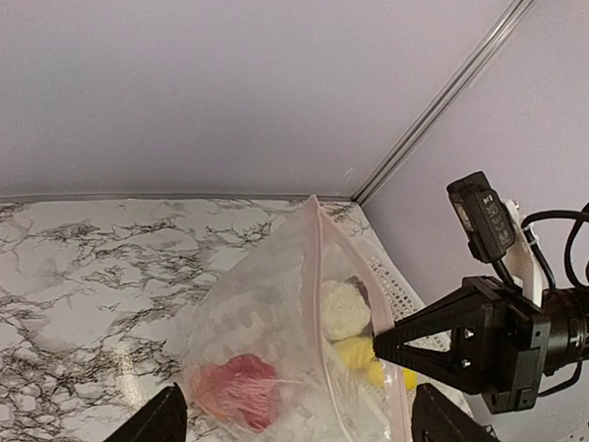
Which of the surface at (277, 194) and the surface at (563, 192) is at the front, depth-wise? Tell me briefly.

That would be the surface at (563, 192).

what depth is the surface at (502, 104) at
Tell me briefly.

24.6in.

Need to know the nearer one: the surface at (163, 23) or the surface at (521, 87). Tell me briefly.

the surface at (163, 23)

What's the depth of the surface at (560, 101) in this frame? Tell me briefly.

Approximately 20.2in.

Work out how far the surface at (134, 403) is from the camera's viewpoint. Tell me briefly.

The surface at (134, 403) sits about 14.2in away.

Give the 3D distance separating the surface at (521, 87) and the surface at (502, 104). Tell me briefly.

That's roughly 2.5in.

